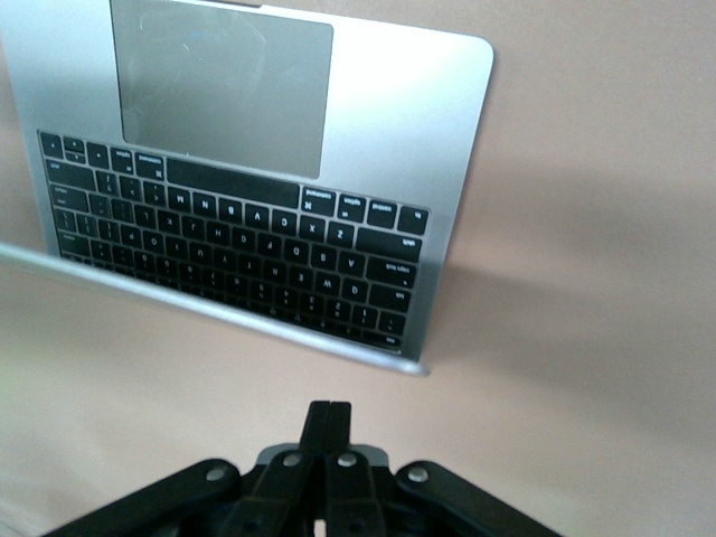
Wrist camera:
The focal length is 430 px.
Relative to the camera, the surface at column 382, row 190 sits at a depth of 25.8 cm.
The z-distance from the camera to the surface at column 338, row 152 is 25.5 cm.
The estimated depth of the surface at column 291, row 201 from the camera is 27.4 cm.
